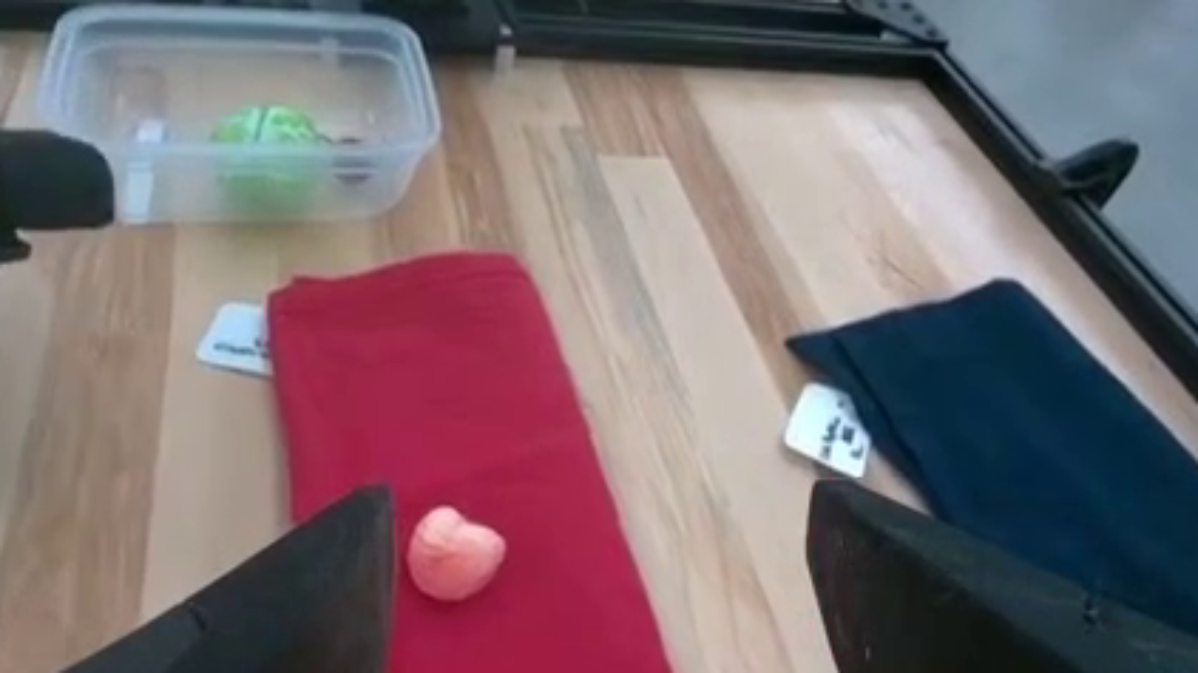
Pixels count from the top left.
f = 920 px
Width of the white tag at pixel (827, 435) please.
3.7 cm
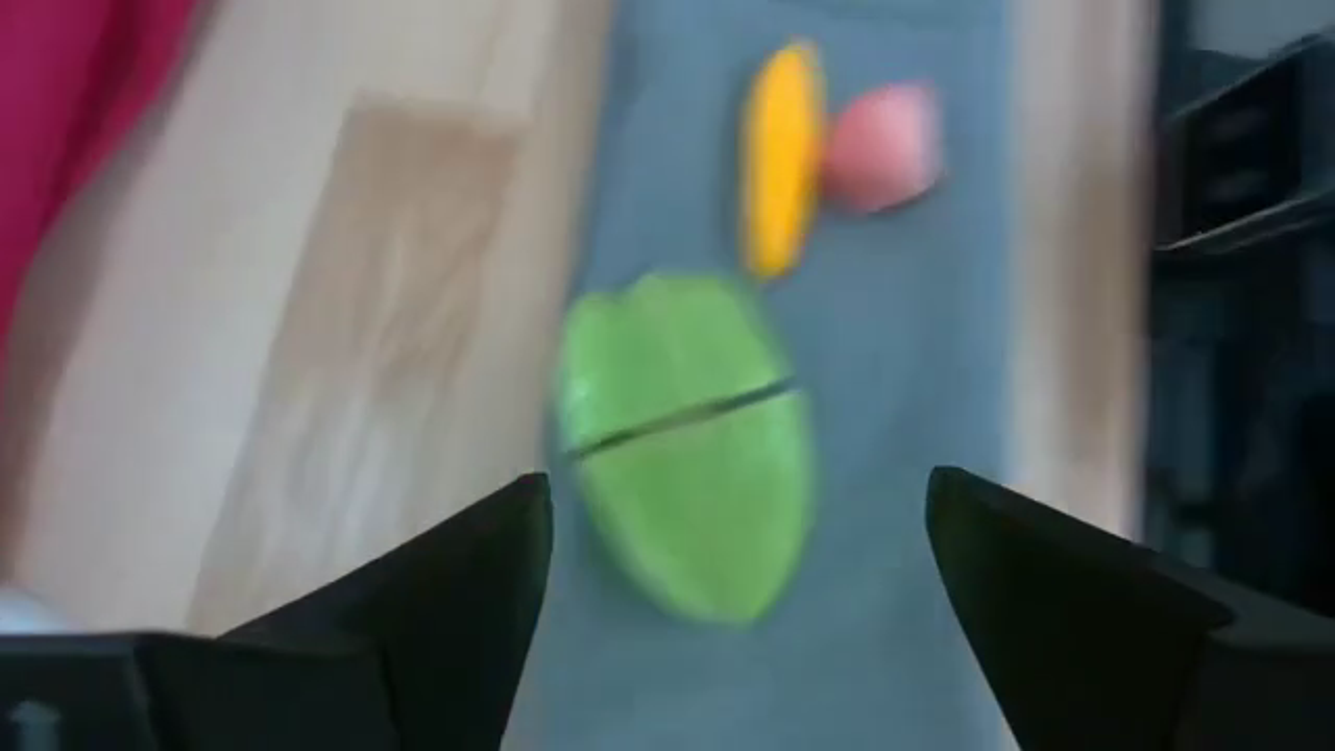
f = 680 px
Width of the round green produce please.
5.0 cm
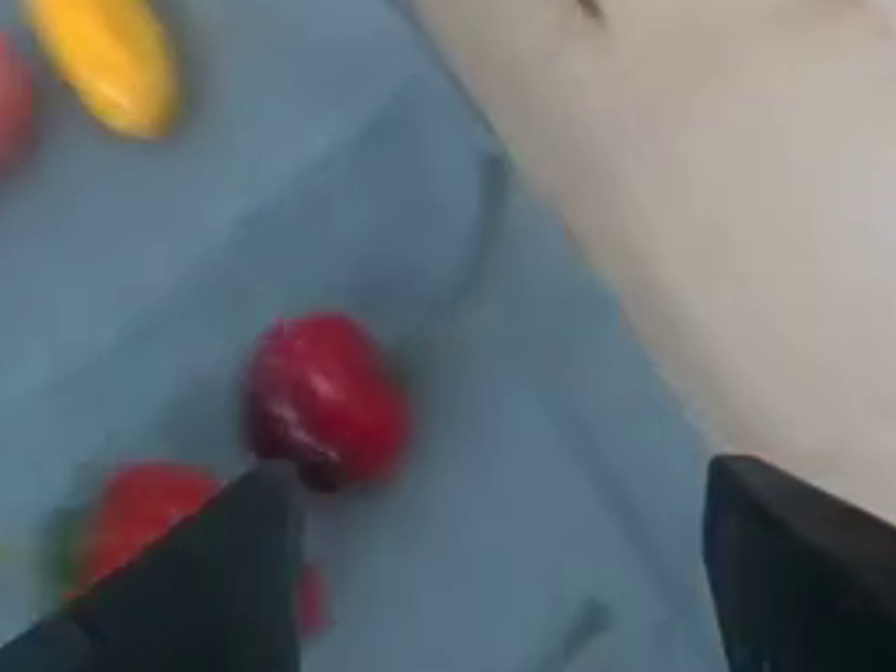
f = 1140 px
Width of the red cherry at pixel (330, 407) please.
2.1 cm
